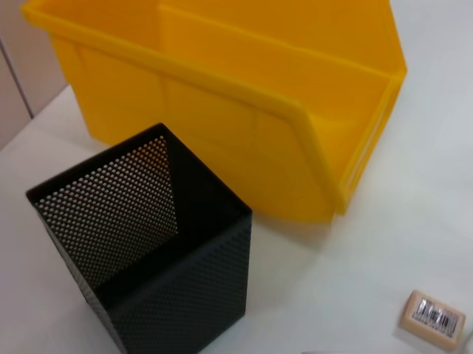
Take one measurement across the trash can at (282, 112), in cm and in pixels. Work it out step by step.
Real size ≈ 23.0 cm
Endpoints: (82, 112), (391, 112)
Apparent size = 391 - 82 = 309 px
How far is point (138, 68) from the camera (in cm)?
26.5
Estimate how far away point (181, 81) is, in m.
0.26
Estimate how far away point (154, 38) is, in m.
0.39
